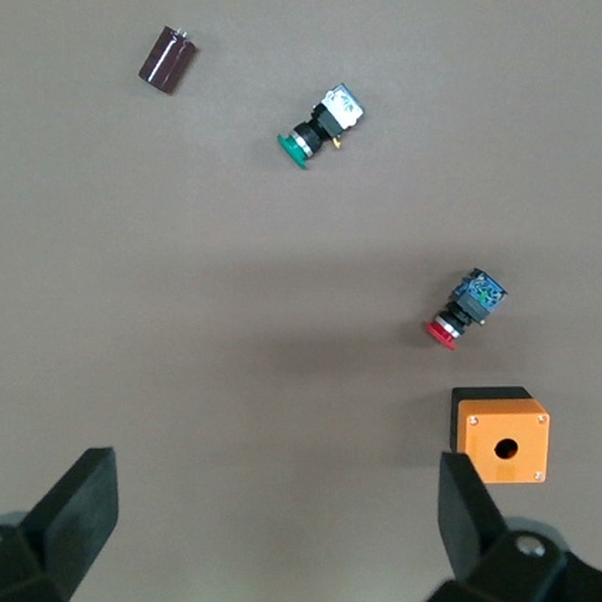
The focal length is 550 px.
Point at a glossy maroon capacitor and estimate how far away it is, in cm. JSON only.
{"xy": [171, 54], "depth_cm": 48.6}
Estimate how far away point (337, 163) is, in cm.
52.6
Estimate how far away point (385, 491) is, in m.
0.590
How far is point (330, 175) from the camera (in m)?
0.528
